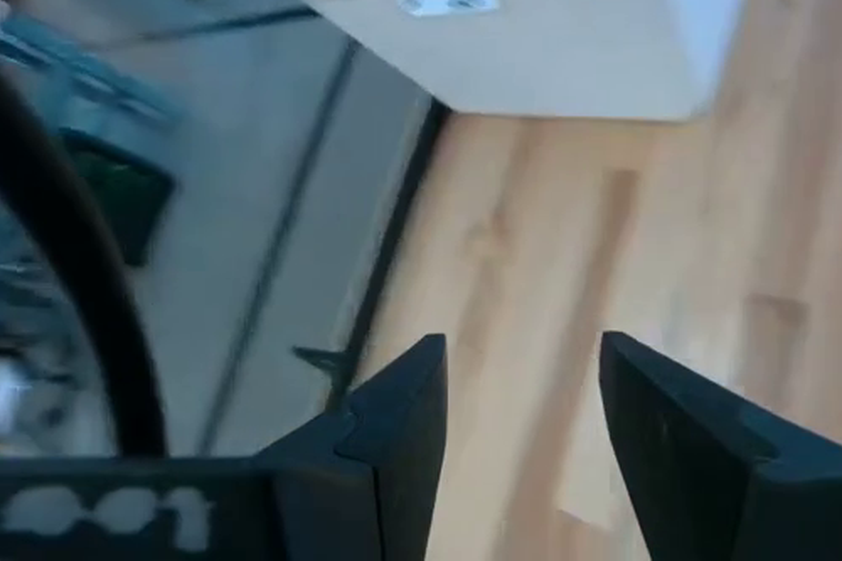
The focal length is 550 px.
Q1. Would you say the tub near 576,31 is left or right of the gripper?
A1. right

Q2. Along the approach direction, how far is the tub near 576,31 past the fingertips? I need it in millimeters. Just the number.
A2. 285

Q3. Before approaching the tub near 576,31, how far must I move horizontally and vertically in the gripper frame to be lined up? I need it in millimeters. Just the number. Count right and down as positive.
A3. (52, -76)

